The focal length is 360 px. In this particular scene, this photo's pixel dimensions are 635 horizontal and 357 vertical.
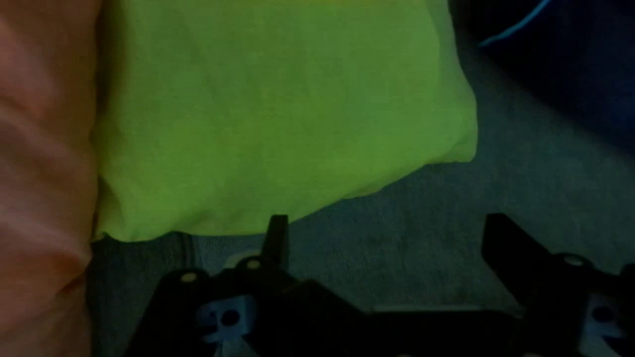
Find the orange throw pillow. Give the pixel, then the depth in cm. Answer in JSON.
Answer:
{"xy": [46, 173], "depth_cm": 21.3}

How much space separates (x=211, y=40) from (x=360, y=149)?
0.12 m

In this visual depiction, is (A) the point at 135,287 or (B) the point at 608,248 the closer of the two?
(A) the point at 135,287

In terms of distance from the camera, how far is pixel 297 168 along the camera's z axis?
246 mm

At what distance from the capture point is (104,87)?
222 millimetres

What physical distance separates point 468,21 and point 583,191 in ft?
0.79

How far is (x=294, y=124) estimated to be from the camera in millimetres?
238

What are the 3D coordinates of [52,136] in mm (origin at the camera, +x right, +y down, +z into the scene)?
(-153, -25, 210)

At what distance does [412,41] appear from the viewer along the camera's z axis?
24.7 centimetres

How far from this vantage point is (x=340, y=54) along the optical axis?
0.775 ft

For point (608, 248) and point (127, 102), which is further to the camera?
point (608, 248)

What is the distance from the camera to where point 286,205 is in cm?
26.0

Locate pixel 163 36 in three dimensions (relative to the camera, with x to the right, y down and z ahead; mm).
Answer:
(-90, -84, 212)

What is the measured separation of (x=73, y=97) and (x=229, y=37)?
0.10 m

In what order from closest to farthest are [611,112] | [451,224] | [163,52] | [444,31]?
[163,52] < [444,31] < [611,112] < [451,224]

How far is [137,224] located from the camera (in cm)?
23.7

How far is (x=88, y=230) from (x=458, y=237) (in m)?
0.35

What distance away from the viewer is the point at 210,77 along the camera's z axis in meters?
0.22
